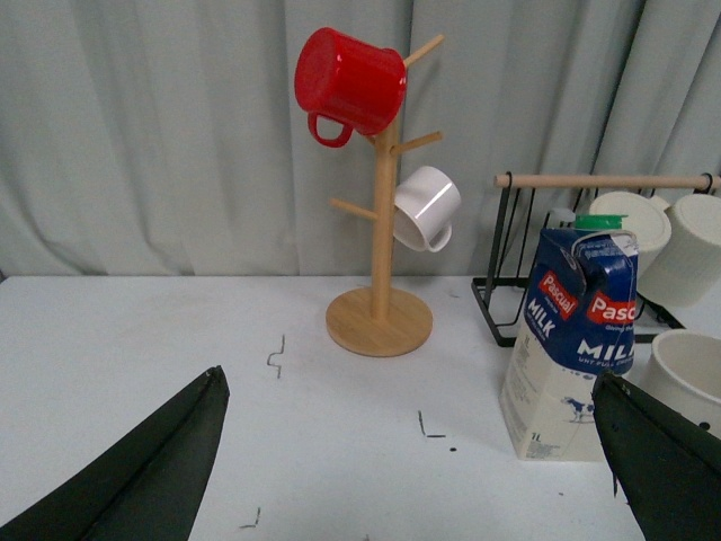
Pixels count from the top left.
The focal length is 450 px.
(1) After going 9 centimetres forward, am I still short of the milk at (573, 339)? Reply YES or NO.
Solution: YES
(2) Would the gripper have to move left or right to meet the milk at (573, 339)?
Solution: Should be right.
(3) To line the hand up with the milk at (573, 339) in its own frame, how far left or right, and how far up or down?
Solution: Move the gripper 13.6 centimetres to the right and 11.9 centimetres down.
